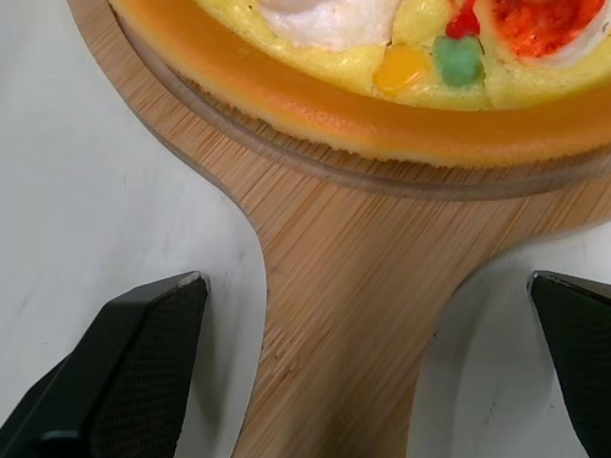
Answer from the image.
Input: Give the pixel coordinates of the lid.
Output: no lid visible
Input: If you stretched a string from the peel handle at 333,423 straight to the surface at 36,262, how long would it be? (in millimetres) Digits only.
Output: 73
Input: how far is the surface at 497,206 from the surface at 76,379 in real life
(in millimetres) Digits only.
Output: 84
Input: Tell me if the surface at 541,348 is beyond 40 mm from the camera.
Output: yes
